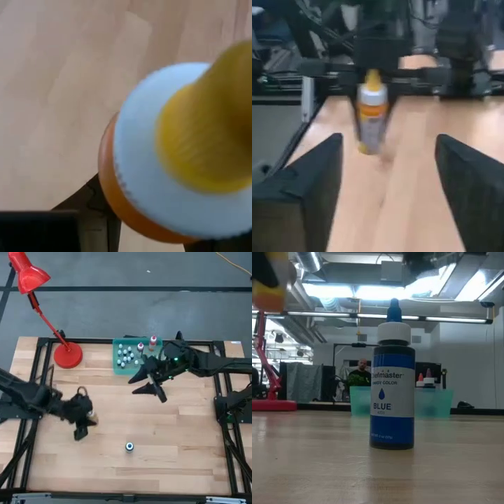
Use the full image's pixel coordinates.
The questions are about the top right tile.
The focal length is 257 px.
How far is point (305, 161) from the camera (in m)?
0.080
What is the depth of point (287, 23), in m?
0.600
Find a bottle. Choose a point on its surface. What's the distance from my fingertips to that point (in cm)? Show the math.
Where the fingertips would meet: pixel (389, 153), depth ≈ 10.9 cm
Bottle: pixel (371, 118), depth ≈ 31.1 cm
Ahead = object depth - fingertip depth = 31.1 - 10.9 = 20.2 cm
Right of the fingertips ≈ -0.2 cm
Down from the fingertips ≈ -0.8 cm
Distance = √(ahead² + right² + down²) = √(20.2² + (-0.2)² + (-0.8)²) = 20.2 cm
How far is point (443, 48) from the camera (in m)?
0.520
